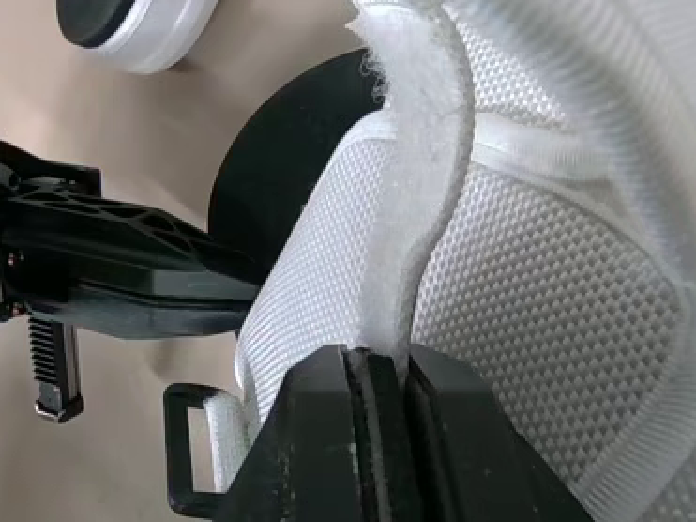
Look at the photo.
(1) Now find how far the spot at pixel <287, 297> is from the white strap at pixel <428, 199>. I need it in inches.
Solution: About 3 inches.
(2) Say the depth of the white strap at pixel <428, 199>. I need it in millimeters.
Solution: About 82 millimeters.
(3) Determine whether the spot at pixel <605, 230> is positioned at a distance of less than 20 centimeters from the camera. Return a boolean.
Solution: True
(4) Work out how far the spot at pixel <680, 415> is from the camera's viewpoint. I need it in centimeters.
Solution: About 8 centimeters.
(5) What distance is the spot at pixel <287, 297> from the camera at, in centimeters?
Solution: About 15 centimeters.
